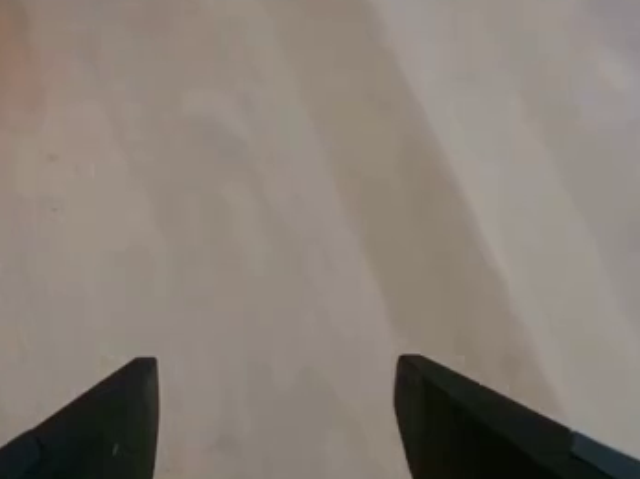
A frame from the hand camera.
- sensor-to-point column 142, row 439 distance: 0.086 m
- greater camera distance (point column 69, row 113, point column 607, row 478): point column 69, row 113
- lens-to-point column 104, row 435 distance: 0.069 m
